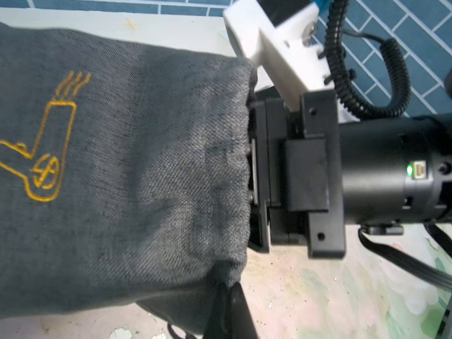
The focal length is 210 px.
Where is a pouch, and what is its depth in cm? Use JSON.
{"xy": [101, 162], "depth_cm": 10.4}
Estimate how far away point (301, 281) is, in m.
0.277
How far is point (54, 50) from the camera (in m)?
0.115
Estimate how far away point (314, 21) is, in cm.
11.8
